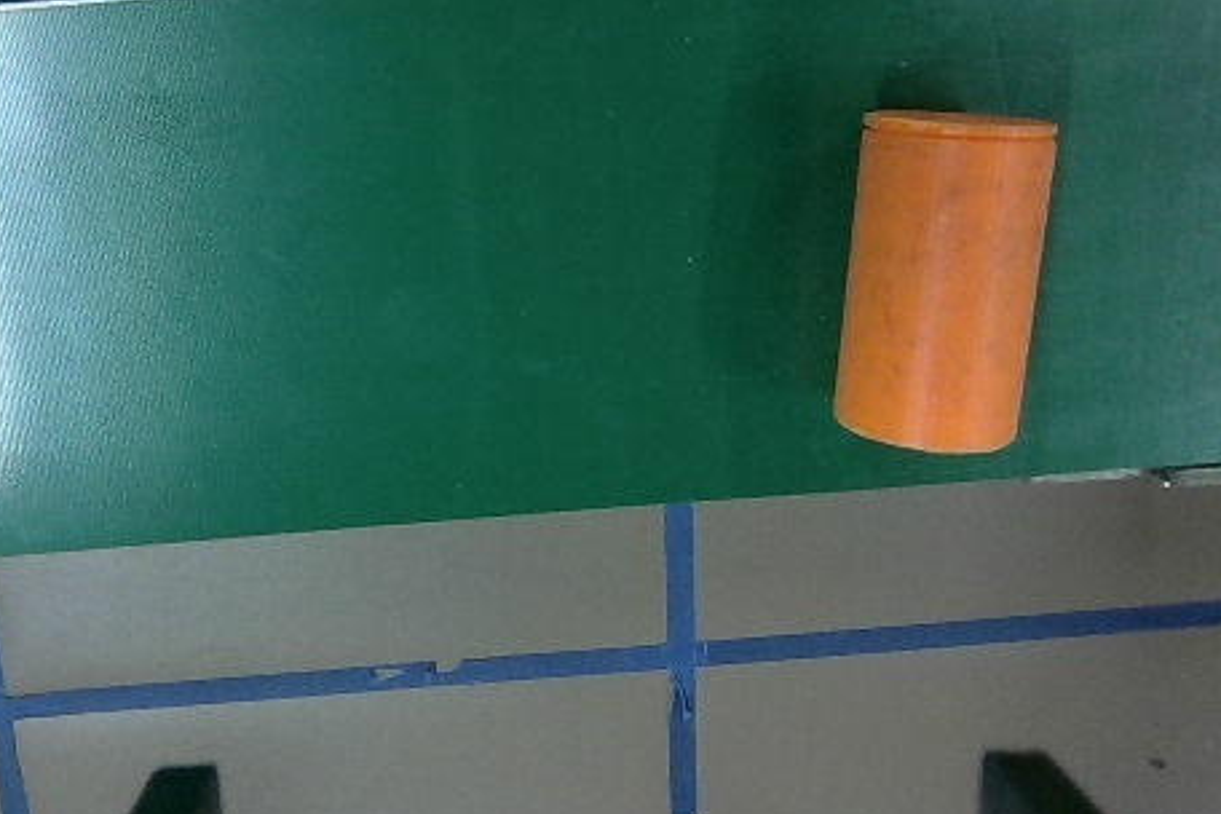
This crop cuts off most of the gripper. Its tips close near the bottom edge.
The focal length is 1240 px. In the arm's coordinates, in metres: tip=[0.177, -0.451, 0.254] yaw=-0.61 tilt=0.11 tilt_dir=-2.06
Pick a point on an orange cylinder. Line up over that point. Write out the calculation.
Orange cylinder: pixel (951, 215)
Where the gripper would land: (536, 412)
Error right in the image ≈ 0.101 m
Error up in the image ≈ 0.057 m
Image right, in the arm's axes = (cos(yaw), sin(yaw)) = (cos(-0.61), sin(-0.61)) = (0.820, -0.573)
Image up, in the arm's axes = (-sin(yaw), cos(yaw)) = (0.573, 0.820)
Move = error right × image right + error up × image up = 0.101 × (0.820, -0.573) + 0.057 × (0.573, 0.820) = (0.115, -0.011) m
Target = tip + move = (0.177, -0.451) + (0.115, -0.011) = (0.292, -0.462) m
Distance to move = √(0.115² + (-0.011)²) = 0.116 m
Already lined up (within 0.02 m)? 0.116 ≥ 0.02, so no
